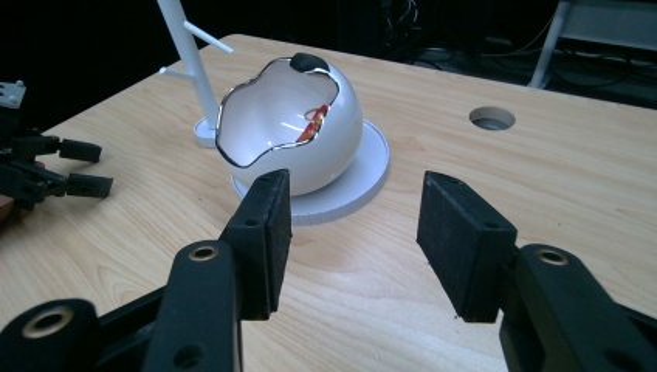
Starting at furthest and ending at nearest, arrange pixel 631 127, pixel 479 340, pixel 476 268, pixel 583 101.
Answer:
pixel 583 101 → pixel 631 127 → pixel 479 340 → pixel 476 268

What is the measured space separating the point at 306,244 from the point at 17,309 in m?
0.251

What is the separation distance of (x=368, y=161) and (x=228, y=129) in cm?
14.0

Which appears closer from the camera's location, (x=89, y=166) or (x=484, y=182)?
(x=484, y=182)

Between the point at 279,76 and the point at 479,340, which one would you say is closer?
the point at 479,340

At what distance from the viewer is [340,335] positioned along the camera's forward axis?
23.6 centimetres

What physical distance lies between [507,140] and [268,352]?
1.023ft

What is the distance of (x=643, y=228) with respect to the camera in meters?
0.266

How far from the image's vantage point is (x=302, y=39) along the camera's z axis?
1.561 metres

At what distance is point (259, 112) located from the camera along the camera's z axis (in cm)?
34.8

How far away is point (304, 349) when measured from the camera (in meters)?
0.232

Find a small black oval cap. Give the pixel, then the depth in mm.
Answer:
[310,62], 278 mm

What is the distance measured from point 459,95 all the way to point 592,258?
24.8 centimetres

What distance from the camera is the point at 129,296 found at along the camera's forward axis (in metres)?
0.280

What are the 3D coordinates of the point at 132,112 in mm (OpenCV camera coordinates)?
(-298, -112, 510)

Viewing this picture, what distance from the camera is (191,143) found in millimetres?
430

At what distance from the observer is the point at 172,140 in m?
0.441

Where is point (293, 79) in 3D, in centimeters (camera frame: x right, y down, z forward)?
(-3.5, -10.7, 34.0)
